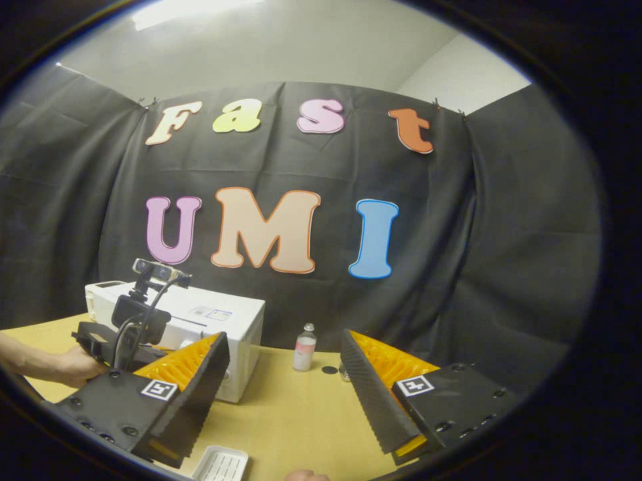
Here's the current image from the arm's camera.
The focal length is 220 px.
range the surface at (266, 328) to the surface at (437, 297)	68.9 centimeters
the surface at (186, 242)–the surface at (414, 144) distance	103.1 centimeters
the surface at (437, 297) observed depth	76.2 centimeters
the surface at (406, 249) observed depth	76.2 centimeters
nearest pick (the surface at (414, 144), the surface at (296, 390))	the surface at (296, 390)
